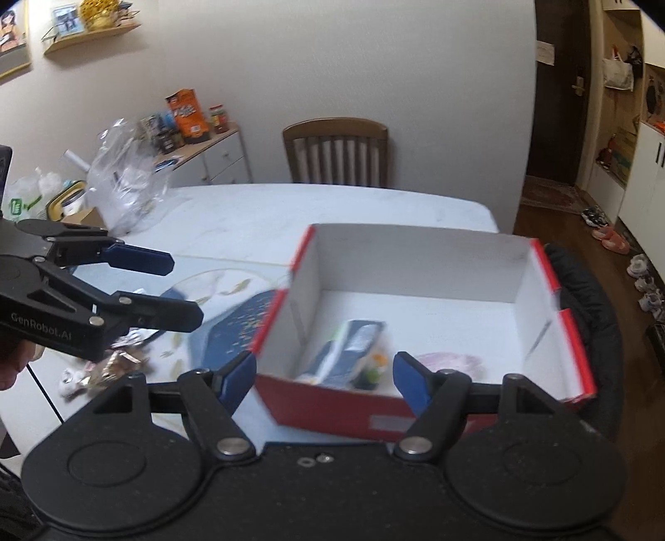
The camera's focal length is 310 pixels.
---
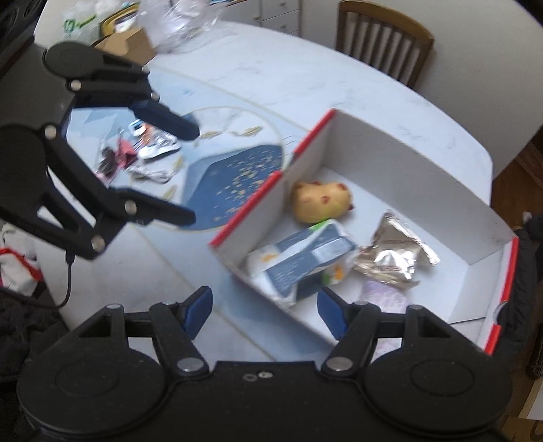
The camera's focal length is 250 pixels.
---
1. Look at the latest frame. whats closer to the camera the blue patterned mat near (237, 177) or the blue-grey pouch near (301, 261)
the blue-grey pouch
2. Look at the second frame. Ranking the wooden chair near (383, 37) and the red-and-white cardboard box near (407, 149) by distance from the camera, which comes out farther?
the wooden chair
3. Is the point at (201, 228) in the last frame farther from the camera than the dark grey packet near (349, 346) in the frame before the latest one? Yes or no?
yes
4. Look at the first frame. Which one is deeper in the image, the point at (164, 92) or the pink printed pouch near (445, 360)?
the point at (164, 92)
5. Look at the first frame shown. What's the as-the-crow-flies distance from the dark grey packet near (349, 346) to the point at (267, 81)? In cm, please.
127.7 centimeters
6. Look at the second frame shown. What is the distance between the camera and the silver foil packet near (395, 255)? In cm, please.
26.0 centimeters
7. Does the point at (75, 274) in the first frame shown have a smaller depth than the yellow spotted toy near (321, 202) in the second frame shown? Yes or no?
no
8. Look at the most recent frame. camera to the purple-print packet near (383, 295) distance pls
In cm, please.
24.2 centimeters
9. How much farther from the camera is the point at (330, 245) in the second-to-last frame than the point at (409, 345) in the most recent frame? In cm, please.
31.4 centimeters
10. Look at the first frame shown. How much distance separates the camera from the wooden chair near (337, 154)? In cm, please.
125.1 centimeters
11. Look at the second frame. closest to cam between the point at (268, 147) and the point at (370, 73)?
the point at (268, 147)
